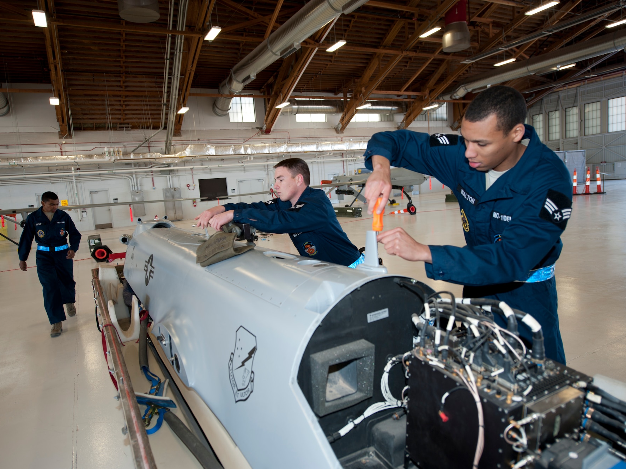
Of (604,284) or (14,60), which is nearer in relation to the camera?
(604,284)

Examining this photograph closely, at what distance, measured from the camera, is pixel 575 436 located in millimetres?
1164

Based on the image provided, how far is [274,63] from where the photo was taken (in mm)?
17853

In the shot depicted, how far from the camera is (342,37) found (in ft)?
52.3

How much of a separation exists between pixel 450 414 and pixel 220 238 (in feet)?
6.06

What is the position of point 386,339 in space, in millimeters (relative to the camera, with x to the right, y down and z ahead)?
(345, 496, 1772)

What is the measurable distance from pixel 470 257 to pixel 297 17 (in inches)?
423

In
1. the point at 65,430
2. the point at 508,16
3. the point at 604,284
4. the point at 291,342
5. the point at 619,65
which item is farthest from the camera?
the point at 619,65

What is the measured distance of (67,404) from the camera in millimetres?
3101

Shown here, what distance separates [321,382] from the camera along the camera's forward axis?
1478 mm

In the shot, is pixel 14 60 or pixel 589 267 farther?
pixel 14 60

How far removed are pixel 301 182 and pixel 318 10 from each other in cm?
815

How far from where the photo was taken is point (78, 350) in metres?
4.18

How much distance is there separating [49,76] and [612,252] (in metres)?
19.9

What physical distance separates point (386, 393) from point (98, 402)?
8.69ft

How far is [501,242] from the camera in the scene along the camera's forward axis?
58.6 inches

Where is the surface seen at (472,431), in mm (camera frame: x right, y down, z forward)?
(492, 612, 1174)

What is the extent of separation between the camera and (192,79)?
16.6 metres

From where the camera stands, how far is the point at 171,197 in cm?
2023

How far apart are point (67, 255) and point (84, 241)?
10.8 meters

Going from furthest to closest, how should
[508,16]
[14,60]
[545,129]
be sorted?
[545,129]
[508,16]
[14,60]

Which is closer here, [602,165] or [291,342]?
[291,342]

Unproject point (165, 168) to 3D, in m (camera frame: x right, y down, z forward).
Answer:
(-7.41, -3.30, 18.43)
